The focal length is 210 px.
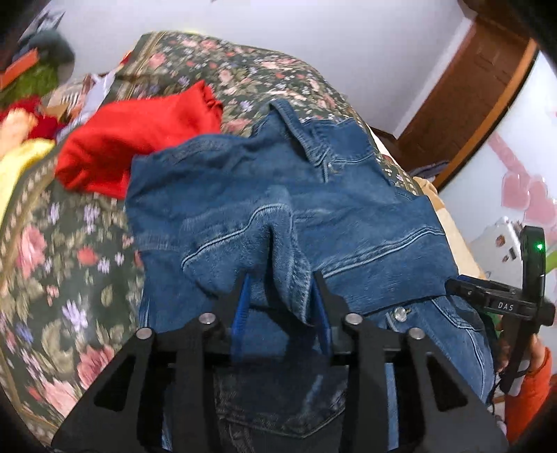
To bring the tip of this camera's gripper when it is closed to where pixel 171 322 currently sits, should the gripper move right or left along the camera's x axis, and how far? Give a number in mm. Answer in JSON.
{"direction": "left", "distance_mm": 73}

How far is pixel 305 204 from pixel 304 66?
0.60 metres

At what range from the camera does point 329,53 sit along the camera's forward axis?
44.85 inches

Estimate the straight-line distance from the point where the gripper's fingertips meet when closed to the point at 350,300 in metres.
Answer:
0.06

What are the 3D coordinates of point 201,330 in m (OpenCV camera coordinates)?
(-0.028, 0.038, 0.067)

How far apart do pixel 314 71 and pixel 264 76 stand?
27.4 cm

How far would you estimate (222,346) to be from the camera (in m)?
0.06

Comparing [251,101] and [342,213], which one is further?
[251,101]

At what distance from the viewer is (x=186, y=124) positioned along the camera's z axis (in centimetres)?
23.9

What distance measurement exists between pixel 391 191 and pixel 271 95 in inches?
11.53

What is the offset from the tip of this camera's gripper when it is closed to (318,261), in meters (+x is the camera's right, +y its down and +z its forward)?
(0.029, -0.007, 0.027)

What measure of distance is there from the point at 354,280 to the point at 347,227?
0.185ft

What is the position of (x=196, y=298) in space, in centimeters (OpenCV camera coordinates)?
(-5.6, 5.1, 13.3)

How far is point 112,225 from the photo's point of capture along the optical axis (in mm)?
182

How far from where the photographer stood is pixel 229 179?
0.22 meters

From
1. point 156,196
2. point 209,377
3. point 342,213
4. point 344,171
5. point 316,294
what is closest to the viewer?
point 209,377

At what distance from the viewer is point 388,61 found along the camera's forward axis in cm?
121.0

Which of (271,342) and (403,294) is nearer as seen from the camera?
(271,342)

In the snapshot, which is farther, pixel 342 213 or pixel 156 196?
pixel 342 213

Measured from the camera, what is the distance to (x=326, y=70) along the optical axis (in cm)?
126.9

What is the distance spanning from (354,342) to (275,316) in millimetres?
72

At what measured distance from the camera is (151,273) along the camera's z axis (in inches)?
5.87

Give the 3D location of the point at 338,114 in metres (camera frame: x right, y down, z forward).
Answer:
(0.171, -0.317, 0.543)

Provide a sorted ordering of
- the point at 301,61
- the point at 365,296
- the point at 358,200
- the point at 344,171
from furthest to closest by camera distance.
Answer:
the point at 301,61 > the point at 344,171 > the point at 358,200 > the point at 365,296

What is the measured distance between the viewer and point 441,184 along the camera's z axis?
1.01 m

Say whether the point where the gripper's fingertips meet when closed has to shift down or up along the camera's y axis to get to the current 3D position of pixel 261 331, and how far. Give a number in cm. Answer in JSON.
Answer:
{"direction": "down", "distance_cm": 3.3}

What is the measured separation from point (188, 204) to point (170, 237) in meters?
0.04
